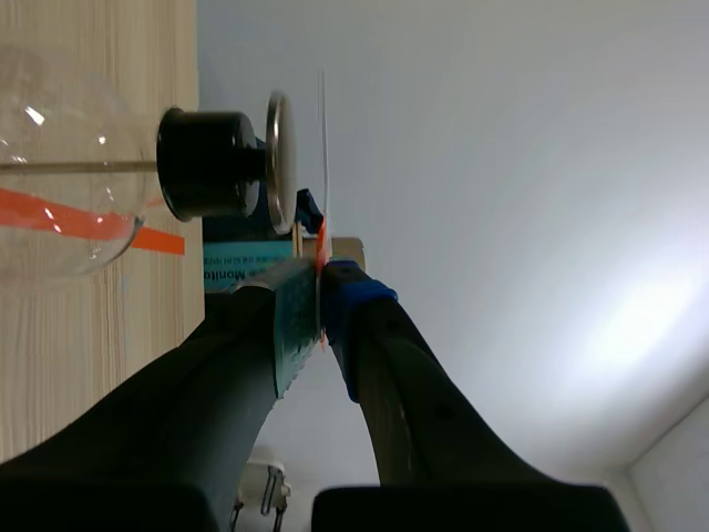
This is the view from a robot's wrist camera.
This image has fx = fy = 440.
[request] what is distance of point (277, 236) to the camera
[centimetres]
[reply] Roughly 60.9 cm.
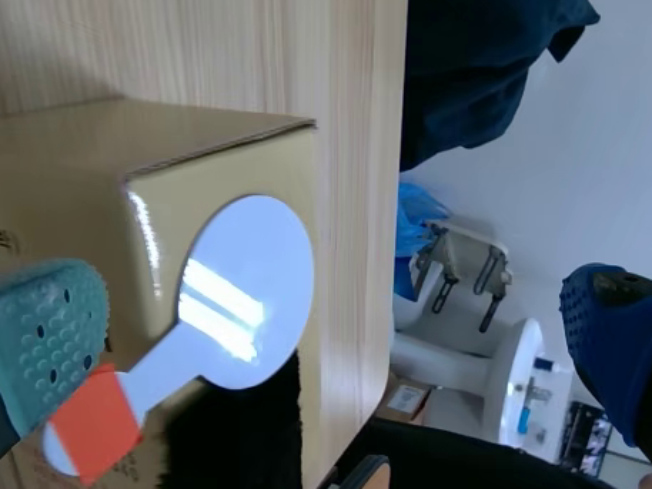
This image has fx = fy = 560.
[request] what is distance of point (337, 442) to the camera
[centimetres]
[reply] Roughly 58.3 cm.
